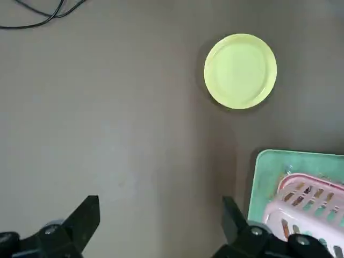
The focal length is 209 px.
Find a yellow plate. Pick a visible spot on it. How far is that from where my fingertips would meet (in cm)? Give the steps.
Where the fingertips would meet: at (162, 199), depth ≈ 15.6 cm
Yellow plate: at (240, 70), depth ≈ 53.8 cm
Forward = object depth − fingertip depth = 53.8 − 15.6 = 38.2 cm
Right of the fingertips ≈ 18.5 cm
Down from the fingertips ≈ -20.8 cm
Distance = √(forward² + right² + down²) = √(38.2² + 18.5² + (-20.8)²) = 47.3 cm
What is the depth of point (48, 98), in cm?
54.4
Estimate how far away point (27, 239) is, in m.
0.100
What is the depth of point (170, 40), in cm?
53.0
